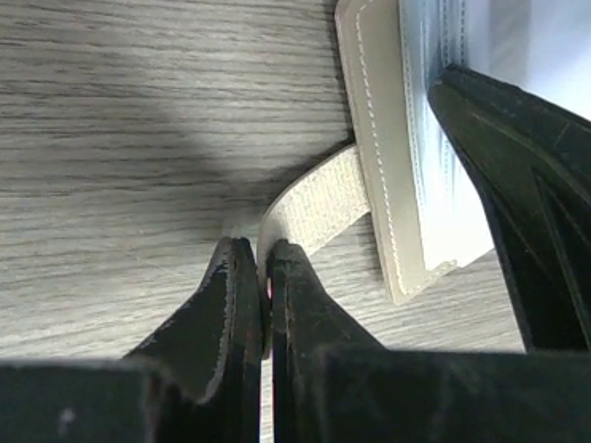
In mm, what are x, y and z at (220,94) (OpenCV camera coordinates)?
(-16, -27, 130)

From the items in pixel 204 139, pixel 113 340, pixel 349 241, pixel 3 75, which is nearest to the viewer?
pixel 3 75

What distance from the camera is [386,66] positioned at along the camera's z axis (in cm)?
14.2

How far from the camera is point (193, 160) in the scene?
13.6 cm

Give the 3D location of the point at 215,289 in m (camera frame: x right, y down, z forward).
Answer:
(-0.014, 0.012, 0.111)

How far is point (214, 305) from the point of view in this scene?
102 millimetres

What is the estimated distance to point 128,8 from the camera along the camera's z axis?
11.0 centimetres

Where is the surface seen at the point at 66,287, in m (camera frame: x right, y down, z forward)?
(-0.051, 0.015, 0.138)

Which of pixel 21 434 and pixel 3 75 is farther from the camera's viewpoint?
pixel 3 75

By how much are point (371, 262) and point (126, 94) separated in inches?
3.81

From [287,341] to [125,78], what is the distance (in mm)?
61

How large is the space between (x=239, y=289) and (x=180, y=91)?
43 mm

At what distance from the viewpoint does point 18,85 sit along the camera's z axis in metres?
0.108

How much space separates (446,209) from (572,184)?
0.230ft

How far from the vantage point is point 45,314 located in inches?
5.48

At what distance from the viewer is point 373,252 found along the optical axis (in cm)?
18.7

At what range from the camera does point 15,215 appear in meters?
0.122

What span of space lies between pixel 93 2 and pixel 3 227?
0.048 m

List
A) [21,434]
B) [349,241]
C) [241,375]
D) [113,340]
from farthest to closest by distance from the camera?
[349,241] > [113,340] > [241,375] > [21,434]

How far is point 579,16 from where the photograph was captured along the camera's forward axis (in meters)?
0.156

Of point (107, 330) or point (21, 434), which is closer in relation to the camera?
point (21, 434)

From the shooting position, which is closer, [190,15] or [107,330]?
[190,15]
